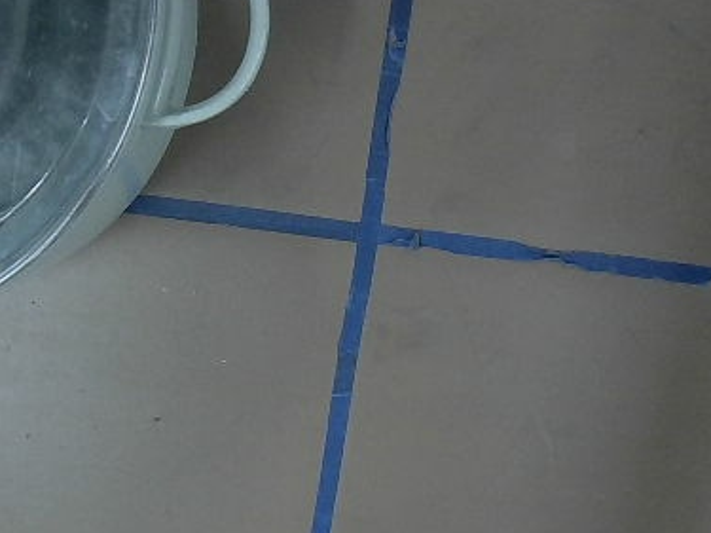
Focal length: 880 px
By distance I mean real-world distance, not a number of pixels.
If I drew a straight line from the spot at [452, 59] to the spot at [308, 372], how long would it be? 17cm
If I'm looking through this camera, how far away is the spot at [575, 298]? 46cm
Give me the depth of the spot at [308, 372]. 45cm
